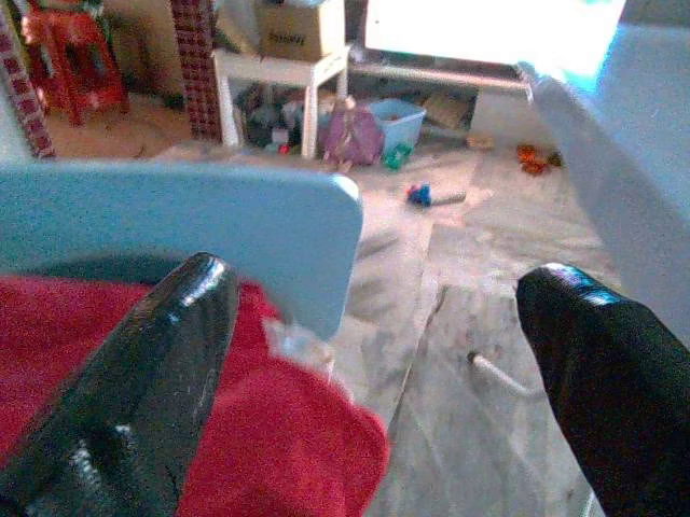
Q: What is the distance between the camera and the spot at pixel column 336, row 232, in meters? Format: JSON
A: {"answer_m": 0.369}
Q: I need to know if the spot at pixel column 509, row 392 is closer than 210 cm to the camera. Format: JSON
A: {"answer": true}
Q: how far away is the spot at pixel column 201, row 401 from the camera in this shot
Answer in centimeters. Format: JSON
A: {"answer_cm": 8.0}
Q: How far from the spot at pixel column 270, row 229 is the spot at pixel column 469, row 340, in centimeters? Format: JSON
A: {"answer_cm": 78.8}
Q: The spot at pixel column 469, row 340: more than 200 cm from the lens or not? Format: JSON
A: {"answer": false}
